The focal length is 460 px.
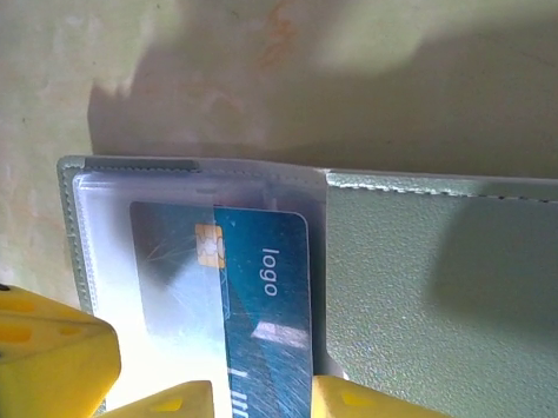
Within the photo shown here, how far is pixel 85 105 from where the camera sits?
0.486 feet

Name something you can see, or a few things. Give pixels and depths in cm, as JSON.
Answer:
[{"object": "blue card", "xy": [268, 279], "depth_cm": 11.0}]

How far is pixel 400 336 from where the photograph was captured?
0.313 ft

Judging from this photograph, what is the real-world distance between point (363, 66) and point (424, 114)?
0.02 metres

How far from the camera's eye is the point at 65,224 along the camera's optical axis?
171mm

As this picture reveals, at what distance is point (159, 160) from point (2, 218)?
0.11 metres

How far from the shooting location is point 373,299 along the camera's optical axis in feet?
0.32

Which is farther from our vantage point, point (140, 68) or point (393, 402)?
point (140, 68)

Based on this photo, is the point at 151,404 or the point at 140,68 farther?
the point at 140,68

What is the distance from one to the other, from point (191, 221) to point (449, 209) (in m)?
0.06

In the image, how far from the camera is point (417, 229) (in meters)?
0.09

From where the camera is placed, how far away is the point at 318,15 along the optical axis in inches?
3.87

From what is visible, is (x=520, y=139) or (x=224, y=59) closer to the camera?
(x=520, y=139)

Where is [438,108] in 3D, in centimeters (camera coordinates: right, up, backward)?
(3.0, 1.9, -8.9)

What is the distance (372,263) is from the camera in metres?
0.10

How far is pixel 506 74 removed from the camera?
8.2cm

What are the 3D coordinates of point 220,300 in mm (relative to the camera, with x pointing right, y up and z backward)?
(-15, -24, -120)

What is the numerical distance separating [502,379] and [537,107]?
0.05 meters
